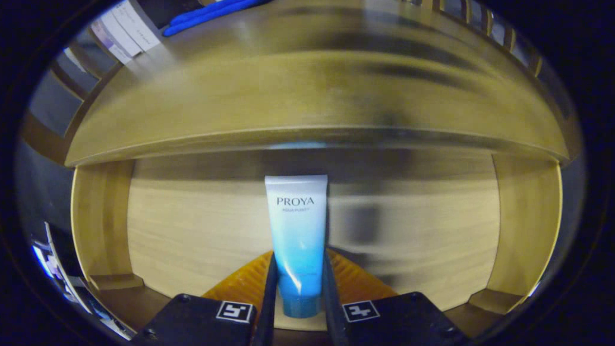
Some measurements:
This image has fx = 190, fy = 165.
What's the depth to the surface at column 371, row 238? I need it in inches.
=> About 5.6 inches.
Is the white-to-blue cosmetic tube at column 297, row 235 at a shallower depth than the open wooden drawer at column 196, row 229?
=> Yes.
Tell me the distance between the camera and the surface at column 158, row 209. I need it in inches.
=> About 6.8 inches.
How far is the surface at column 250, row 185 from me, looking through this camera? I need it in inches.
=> About 6.7 inches.
